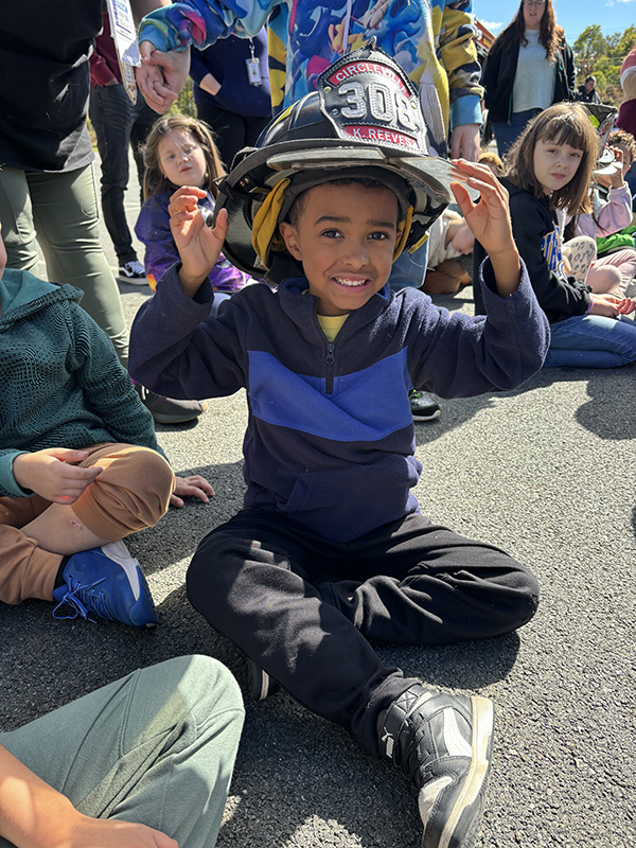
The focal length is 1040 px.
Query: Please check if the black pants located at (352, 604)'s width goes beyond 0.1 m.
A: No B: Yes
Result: B
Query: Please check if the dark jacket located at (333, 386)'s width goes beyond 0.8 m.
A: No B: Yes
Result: A
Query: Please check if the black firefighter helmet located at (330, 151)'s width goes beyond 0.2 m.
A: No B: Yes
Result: B
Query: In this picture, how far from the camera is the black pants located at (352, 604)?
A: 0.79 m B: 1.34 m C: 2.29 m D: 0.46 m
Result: B
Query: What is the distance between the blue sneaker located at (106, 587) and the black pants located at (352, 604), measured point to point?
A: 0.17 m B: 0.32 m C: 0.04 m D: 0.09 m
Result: B
